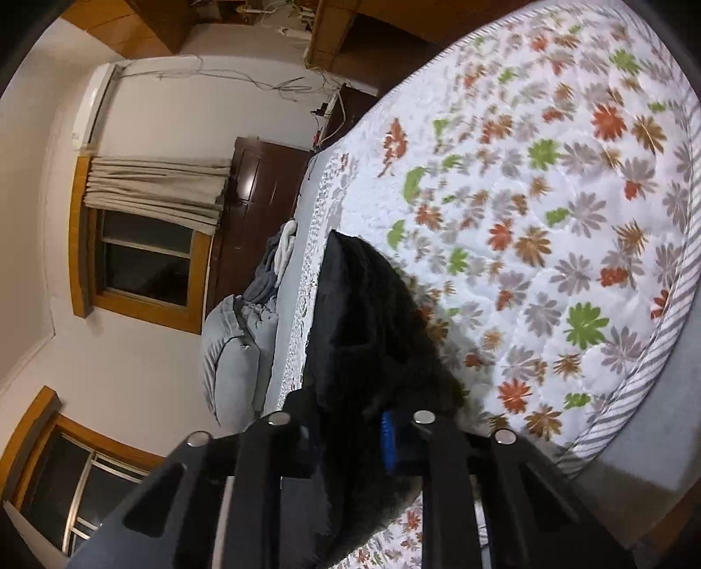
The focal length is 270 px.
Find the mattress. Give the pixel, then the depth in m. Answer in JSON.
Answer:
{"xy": [547, 218], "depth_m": 0.068}

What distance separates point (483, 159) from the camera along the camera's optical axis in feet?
0.331

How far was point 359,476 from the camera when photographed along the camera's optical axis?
0.303 ft

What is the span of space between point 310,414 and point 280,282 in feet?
4.966

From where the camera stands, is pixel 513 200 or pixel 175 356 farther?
pixel 175 356

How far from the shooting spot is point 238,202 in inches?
71.21

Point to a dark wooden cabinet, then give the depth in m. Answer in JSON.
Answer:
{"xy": [259, 210], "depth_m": 1.827}

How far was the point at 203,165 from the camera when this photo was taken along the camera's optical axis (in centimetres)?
161.2

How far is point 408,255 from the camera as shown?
0.514ft

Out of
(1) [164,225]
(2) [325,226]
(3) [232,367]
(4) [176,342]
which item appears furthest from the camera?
(4) [176,342]

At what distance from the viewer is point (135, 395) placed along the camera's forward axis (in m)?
1.695

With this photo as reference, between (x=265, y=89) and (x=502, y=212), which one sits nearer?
(x=502, y=212)

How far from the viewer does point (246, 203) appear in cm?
181.1

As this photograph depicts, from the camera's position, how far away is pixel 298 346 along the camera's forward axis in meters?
0.717

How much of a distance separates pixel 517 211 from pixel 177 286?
2.669 metres

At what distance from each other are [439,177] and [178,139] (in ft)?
7.505

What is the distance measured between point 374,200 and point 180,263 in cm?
239.8

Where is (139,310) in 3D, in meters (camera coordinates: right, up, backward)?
(-2.072, -0.118, -2.058)

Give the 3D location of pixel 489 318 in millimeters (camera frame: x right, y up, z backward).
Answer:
(53, -8, -92)
